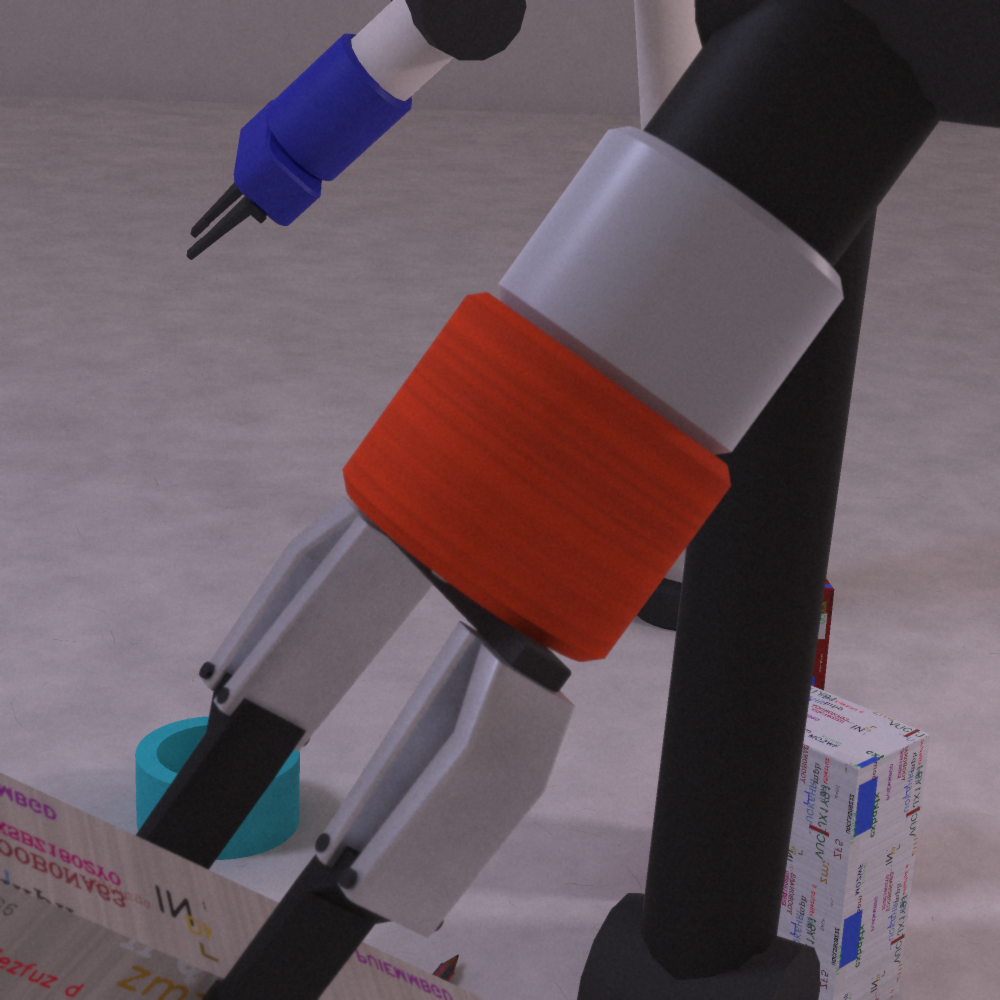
> How far into the scene is the spot at x=656, y=595, counting from the camera in millimeters? Reply in plain English.
It's about 1644 millimetres away.
> distance from camera to the spot at x=757, y=335 in millimeters? Reply in plain English.
It's roughly 472 millimetres from the lens.
> Say how far the spot at x=346, y=666 is from the spot at x=277, y=811. Measure in millimeters. Reply in plain English.
Somewhere around 782 millimetres.
> Which one's nearer, the spot at x=788, y=414 or the spot at x=346, y=666? Reply in plain English.
That's the spot at x=346, y=666.
> Tell which is farther away: the spot at x=854, y=819 or the spot at x=277, y=811. Reply in plain English.
It's the spot at x=277, y=811.
> How far into the scene is the spot at x=659, y=634, counting from the camera in millimeters? Reply in plain English.
I'd estimate 1642 millimetres.
